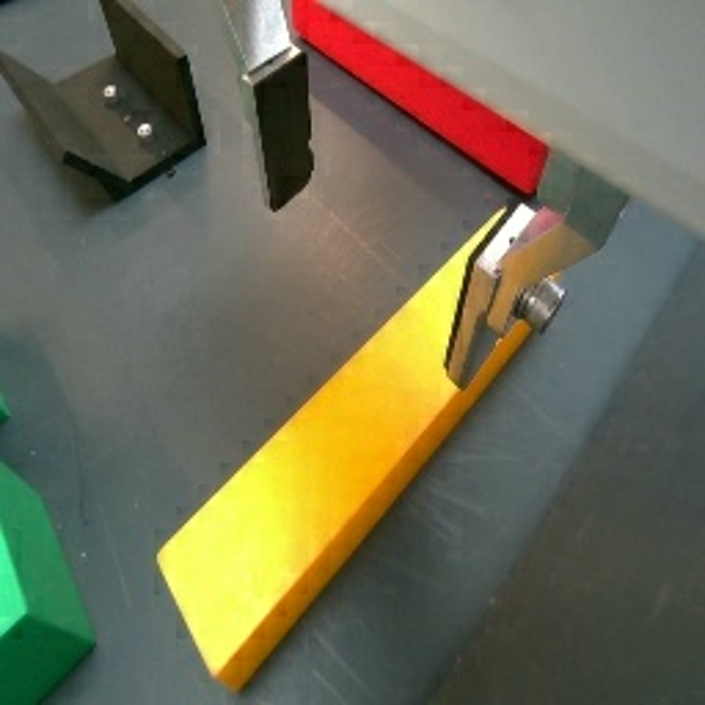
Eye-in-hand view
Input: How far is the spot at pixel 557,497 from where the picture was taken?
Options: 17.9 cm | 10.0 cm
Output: 17.9 cm
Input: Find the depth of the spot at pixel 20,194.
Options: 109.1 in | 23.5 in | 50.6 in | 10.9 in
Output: 10.9 in
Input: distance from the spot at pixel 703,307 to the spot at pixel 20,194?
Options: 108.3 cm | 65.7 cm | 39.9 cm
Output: 39.9 cm
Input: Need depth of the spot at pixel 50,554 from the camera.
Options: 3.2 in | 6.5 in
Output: 6.5 in
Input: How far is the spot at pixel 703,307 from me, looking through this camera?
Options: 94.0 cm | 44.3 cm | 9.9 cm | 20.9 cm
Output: 20.9 cm
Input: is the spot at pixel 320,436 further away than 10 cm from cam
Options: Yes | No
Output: Yes
